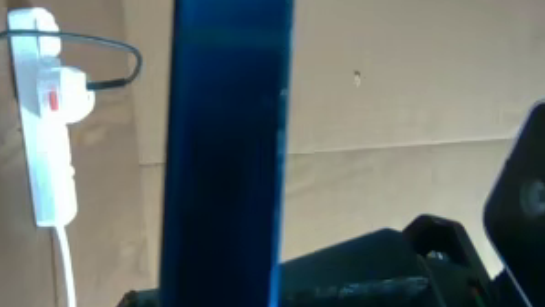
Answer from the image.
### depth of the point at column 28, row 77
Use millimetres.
roughly 527 millimetres

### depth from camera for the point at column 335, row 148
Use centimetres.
roughly 94.5 centimetres

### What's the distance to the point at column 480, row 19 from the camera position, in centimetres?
roughly 91.0 centimetres

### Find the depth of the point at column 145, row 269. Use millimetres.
roughly 950 millimetres

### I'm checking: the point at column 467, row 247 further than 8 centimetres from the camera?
yes

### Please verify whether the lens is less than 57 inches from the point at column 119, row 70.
yes

